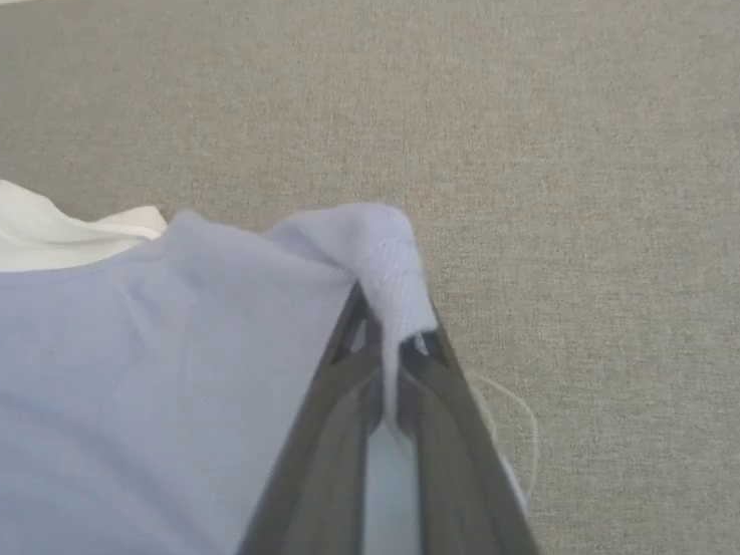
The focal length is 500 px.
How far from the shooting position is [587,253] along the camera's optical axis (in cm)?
22.3

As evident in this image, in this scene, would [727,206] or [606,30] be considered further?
[606,30]

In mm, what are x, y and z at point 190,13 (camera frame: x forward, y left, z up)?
(310, 117, 173)

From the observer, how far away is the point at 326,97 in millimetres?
267

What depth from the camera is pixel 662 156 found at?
0.23m

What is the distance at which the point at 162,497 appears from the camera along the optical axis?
192 mm

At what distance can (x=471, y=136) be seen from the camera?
0.25 metres

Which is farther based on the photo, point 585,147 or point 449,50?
point 449,50

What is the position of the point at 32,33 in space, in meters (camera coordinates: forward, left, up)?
(0.324, 0.232, 0.168)

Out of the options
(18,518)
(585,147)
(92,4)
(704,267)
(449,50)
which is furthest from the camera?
(92,4)

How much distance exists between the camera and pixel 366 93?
26.4cm

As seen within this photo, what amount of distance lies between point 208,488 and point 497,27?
26.9 centimetres

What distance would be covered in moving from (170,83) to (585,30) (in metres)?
0.24

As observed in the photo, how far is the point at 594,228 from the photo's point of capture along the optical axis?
22.6 cm

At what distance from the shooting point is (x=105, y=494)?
0.20 meters

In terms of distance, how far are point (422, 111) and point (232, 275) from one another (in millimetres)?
129

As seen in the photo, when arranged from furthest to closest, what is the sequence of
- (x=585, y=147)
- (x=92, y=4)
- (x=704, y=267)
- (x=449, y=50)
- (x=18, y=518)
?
(x=92, y=4) > (x=449, y=50) > (x=585, y=147) > (x=704, y=267) > (x=18, y=518)

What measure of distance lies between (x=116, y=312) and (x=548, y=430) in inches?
7.55

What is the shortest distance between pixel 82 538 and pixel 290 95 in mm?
225

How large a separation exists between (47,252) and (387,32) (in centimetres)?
21.6

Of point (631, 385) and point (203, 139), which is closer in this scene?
point (631, 385)

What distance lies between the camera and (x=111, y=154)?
273 millimetres

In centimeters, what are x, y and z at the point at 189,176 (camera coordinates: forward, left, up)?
(26.1, 9.6, 5.4)
